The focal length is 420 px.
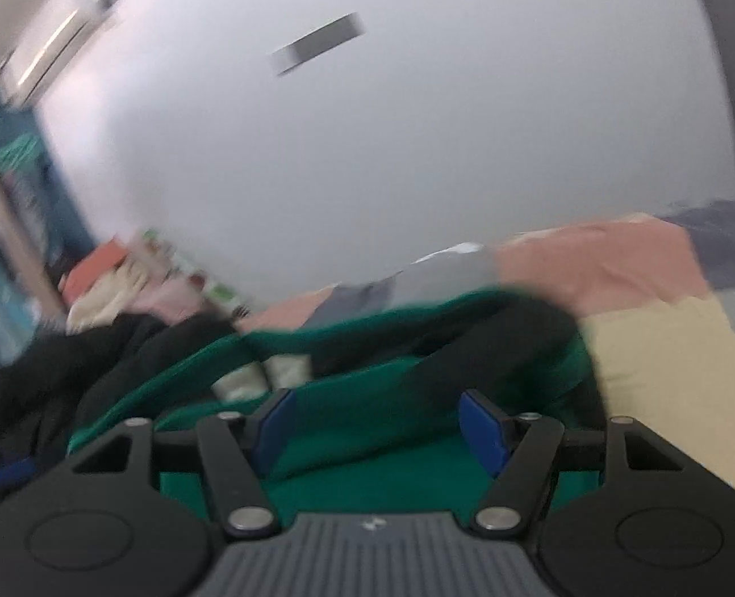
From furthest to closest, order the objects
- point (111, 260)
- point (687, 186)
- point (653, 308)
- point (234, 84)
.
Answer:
point (111, 260), point (234, 84), point (687, 186), point (653, 308)

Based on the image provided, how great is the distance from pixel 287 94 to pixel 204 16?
1.698 ft

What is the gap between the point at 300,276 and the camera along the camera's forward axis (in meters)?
1.846

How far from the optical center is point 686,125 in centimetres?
110.5

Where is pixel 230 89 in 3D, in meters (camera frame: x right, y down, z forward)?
(-0.547, -0.831, 1.475)

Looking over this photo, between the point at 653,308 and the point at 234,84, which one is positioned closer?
the point at 653,308

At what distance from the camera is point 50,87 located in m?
1.613

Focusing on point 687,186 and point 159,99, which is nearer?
point 687,186

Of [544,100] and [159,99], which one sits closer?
[544,100]

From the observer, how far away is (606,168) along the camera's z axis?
1.285m

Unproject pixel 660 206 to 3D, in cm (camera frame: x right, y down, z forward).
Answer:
(109.7, -34.7, 128.3)

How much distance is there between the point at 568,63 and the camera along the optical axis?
1143mm

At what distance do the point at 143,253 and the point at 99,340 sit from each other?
1289mm

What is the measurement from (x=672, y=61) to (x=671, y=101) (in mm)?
153

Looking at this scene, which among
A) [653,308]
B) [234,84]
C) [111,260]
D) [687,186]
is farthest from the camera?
[111,260]

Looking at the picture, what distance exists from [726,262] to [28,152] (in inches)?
87.17

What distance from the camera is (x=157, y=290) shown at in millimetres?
1785

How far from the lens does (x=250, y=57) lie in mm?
1390

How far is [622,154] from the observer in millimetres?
1241

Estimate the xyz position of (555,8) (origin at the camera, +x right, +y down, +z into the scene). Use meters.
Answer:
(0.615, -0.964, 1.054)

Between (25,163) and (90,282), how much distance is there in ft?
2.188

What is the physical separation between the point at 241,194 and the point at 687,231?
64.93 inches

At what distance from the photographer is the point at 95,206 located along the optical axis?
194.3cm
